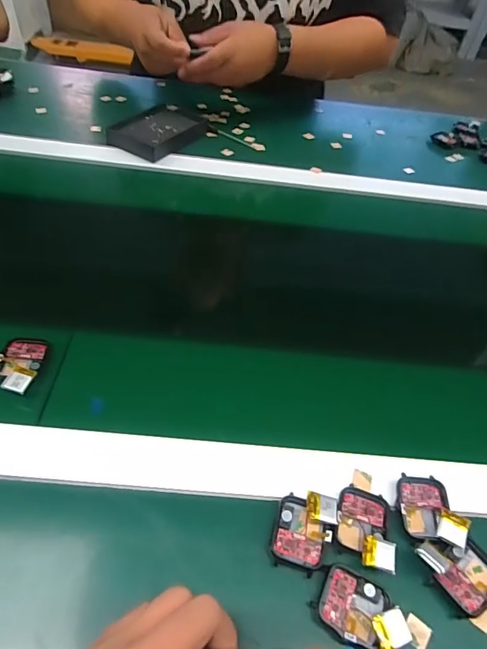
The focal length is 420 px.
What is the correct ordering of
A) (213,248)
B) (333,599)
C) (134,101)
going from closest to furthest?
(333,599), (134,101), (213,248)

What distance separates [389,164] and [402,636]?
25.53 inches

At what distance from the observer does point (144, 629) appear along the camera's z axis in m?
0.218

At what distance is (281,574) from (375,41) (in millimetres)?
808

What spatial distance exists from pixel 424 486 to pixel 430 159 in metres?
0.601

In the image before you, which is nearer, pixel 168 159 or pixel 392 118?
pixel 168 159

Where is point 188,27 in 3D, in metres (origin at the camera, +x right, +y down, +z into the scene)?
(-0.095, -0.517, 0.737)

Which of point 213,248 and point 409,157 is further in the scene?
point 213,248

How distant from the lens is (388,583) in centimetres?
28.5

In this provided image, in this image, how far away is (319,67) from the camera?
2.351 ft

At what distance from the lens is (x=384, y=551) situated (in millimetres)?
282

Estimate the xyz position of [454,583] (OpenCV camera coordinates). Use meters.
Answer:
(0.140, 0.172, 0.281)

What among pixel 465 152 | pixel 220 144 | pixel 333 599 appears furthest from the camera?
pixel 465 152

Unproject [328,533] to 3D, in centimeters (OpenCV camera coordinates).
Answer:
(5.8, 14.3, 28.9)

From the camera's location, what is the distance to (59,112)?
2.310 ft

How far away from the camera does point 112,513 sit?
57.2 cm

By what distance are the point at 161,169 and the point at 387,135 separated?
43.1 cm

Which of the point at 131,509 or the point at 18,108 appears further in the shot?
the point at 18,108

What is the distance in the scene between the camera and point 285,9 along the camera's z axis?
68.7 cm

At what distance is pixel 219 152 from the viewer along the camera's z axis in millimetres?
650

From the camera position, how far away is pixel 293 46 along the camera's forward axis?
2.239 ft

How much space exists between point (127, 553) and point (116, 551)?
0.018 meters

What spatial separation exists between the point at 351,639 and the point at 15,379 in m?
0.300
